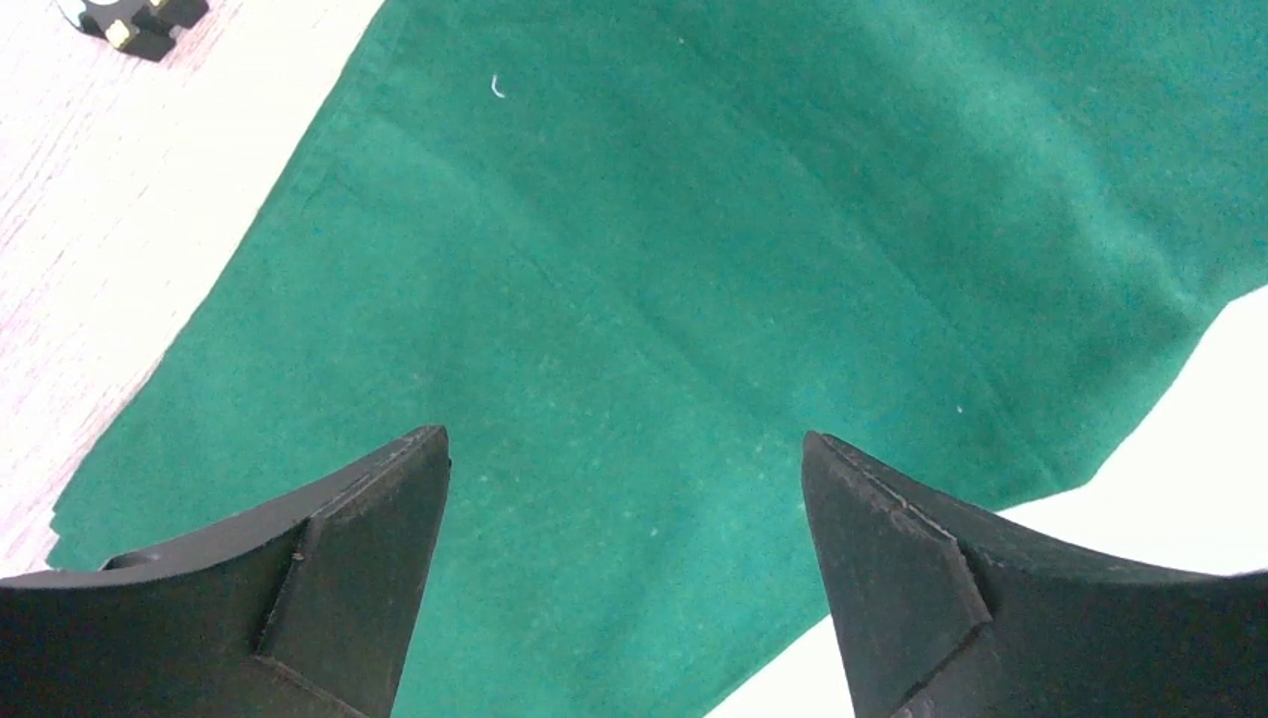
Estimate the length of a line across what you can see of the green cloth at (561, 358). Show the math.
Actual span ≈ 38.9 cm
Opposite edges: (166, 358), (1185, 358)
Span in pixels = 1185 − 166 = 1019 px
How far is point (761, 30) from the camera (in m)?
0.18
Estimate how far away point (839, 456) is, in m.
0.12
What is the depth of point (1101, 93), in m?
0.17
